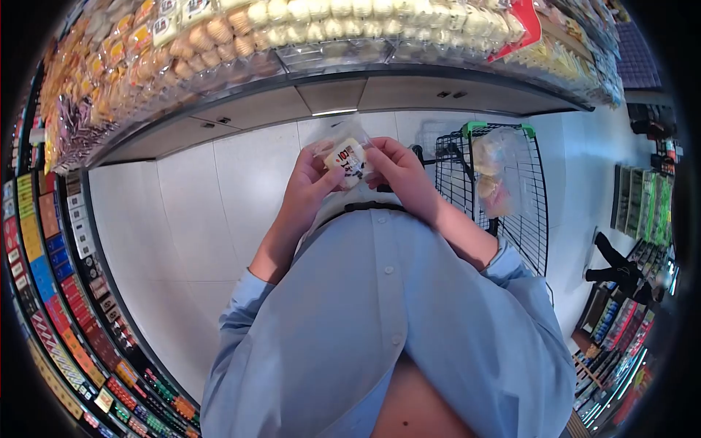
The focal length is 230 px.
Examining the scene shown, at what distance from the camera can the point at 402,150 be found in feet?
1.069

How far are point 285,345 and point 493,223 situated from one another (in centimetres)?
122.4

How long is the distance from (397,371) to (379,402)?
1.50 inches

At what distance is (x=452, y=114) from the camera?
4.078ft

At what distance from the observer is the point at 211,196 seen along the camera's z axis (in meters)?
1.331

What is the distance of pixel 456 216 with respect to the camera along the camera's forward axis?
320 millimetres

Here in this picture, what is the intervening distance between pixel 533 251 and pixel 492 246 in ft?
2.466

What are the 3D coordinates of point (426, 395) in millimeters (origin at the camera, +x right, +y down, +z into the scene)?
(66, 153, 136)

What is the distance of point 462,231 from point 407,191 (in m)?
0.108

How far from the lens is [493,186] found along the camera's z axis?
841 millimetres

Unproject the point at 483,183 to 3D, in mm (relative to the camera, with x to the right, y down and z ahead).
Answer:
(604, -140, 865)

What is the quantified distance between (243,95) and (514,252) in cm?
100.1

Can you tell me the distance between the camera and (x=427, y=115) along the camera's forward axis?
4.082 ft

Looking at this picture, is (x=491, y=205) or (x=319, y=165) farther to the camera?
(x=491, y=205)

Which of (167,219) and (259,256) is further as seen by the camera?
(167,219)

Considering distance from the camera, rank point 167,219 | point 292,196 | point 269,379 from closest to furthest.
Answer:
point 269,379 < point 292,196 < point 167,219

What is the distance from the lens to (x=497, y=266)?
0.984 ft

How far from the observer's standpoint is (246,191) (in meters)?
1.355

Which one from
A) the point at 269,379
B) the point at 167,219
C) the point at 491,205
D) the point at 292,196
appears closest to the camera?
the point at 269,379

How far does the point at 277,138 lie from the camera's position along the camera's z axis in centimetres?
130.5

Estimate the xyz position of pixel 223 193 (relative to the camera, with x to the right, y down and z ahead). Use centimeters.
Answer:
(-82.3, -13.7, 132.3)

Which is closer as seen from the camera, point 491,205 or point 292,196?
point 292,196

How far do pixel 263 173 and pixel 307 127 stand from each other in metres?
0.405
